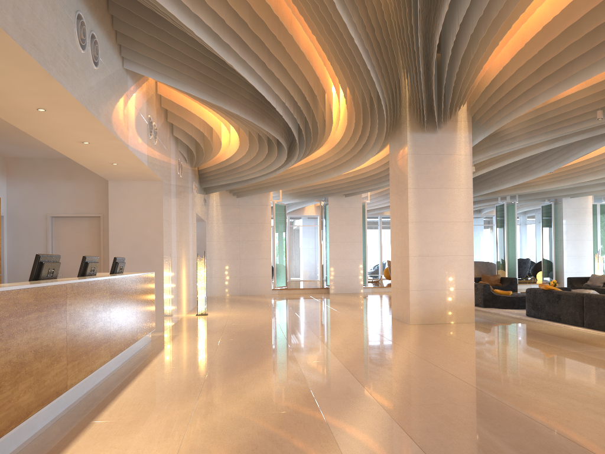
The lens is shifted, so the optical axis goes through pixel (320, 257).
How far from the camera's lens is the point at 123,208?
8944 millimetres

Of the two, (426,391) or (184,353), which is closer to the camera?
(426,391)

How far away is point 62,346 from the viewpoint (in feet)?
13.4

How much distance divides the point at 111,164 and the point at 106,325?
3043mm

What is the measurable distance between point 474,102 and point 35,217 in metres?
7.97

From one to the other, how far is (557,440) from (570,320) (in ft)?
20.7

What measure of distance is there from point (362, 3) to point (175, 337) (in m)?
5.57

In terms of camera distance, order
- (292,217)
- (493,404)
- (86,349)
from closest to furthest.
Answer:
(493,404)
(86,349)
(292,217)

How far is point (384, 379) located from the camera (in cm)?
519

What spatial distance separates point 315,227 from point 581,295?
61.5 feet

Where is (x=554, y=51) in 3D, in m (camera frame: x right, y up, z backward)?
(2.97, 2.62, -6.66)

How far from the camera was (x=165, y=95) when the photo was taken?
341 inches

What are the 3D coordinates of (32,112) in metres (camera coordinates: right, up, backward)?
(-2.69, 1.35, -4.88)

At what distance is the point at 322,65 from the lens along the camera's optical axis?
813 cm

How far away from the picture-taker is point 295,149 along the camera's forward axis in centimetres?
1172

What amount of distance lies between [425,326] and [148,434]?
21.4 feet

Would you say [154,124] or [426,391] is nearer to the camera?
[426,391]

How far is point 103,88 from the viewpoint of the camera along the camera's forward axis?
5346mm

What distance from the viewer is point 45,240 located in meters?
8.96

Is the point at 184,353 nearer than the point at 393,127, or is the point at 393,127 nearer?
the point at 184,353

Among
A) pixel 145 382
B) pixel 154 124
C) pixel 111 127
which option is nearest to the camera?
pixel 145 382

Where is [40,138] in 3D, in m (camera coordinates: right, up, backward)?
(-3.15, 1.33, -5.88)

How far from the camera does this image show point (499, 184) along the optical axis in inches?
679
